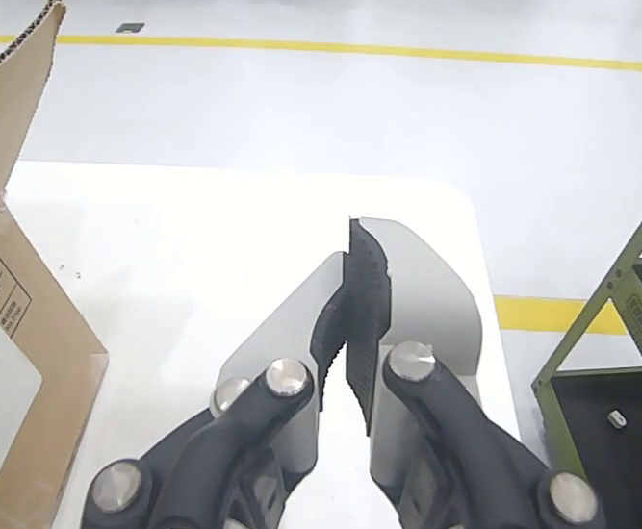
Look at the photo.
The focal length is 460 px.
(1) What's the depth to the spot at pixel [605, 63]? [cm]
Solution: 205 centimeters.
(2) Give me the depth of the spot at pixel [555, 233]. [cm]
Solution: 131 centimeters.
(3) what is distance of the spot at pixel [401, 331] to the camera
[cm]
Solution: 10 centimeters.
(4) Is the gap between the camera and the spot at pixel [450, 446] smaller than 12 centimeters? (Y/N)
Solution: Y.
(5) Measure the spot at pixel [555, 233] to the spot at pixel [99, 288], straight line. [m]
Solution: 1.26 meters.
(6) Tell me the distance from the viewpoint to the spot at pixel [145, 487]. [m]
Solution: 0.07 meters.
